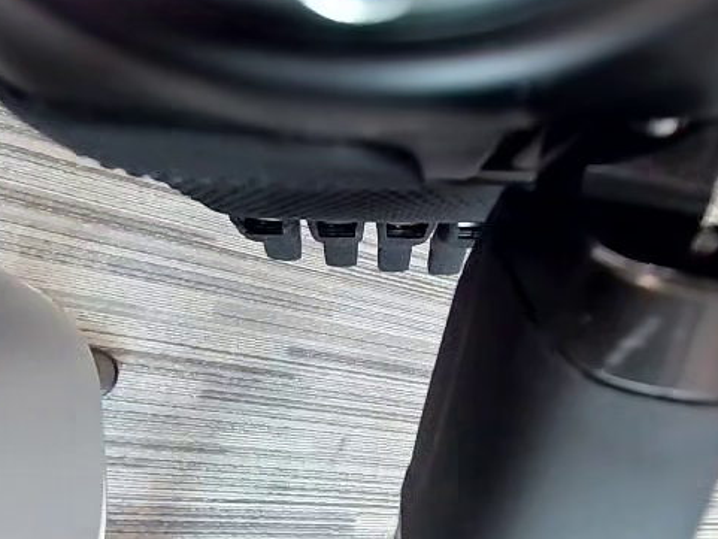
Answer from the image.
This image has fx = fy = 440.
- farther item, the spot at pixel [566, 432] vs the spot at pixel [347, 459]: the spot at pixel [347, 459]
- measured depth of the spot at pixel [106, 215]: 0.542 m
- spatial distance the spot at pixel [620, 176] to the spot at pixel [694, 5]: 0.016 m
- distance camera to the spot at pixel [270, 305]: 0.580 m
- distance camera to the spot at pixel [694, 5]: 0.041 m
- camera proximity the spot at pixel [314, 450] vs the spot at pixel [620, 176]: the spot at pixel [620, 176]
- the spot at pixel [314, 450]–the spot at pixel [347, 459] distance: 0.047 m
